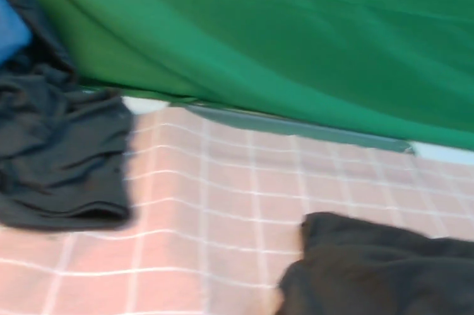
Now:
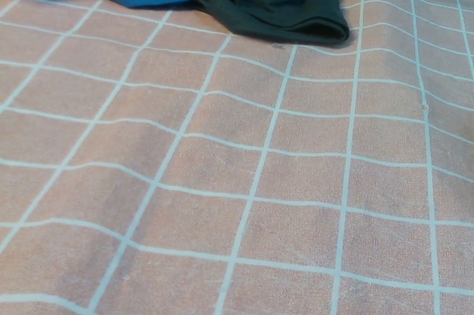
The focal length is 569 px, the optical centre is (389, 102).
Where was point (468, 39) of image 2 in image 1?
[258, 201]
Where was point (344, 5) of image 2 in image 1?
[131, 176]
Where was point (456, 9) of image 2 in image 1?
[249, 168]
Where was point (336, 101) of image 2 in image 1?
[111, 299]
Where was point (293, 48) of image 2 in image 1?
[69, 238]
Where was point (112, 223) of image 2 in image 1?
out of view
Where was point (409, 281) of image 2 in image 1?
out of view
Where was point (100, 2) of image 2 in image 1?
out of view
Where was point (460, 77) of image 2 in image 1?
[246, 249]
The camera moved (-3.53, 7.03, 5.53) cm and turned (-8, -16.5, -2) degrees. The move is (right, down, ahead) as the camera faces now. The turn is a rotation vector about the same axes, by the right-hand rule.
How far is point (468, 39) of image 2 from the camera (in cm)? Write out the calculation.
Same point in image 1: (258, 201)
Lens distortion: small
Without the rotation = (258, 201) rotated by (8, 16.5, 2) degrees = (423, 117)
Disparity in y = 117 − 39 = 78 px
Pixels from centre = 117 − 102 = 15 px
Depth = (focal length × move down − pixels from centre × move ahead) / disparity = (569 × 7.03 − 15 × 5.53) / 78 = (4000.07 − 82.95) / 78 = 3917.12 / 78 = 50.2 cm
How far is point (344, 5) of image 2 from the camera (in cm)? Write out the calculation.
Same point in image 1: (131, 176)
Lens distortion: small
Without the rotation = (131, 176) rotated by (8, 16.5, 2) degrees = (311, 87)
Disparity in y = 87 − 5 = 82 px
Pixels from centre = 87 − 102 = -15 px
Depth = (focal length × move down − pixels from centre × move ahead) / disparity = (569 × 7.03 − (-15) × 5.53) / 82 = (4000.07 − (-82.95)) / 82 = 4083.02 / 82 = 49.8 cm
